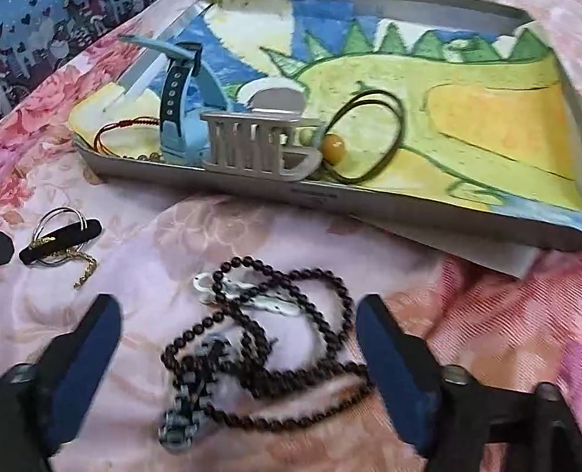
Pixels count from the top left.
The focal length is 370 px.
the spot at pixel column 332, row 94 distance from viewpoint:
256 mm
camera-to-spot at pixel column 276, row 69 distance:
284 mm
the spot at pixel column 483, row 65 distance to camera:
248 mm
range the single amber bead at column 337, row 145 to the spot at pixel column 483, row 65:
164 mm
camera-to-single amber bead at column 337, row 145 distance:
208 mm
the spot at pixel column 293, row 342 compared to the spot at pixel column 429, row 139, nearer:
the spot at pixel column 293, row 342
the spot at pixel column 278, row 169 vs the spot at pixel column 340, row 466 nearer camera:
the spot at pixel column 340, row 466
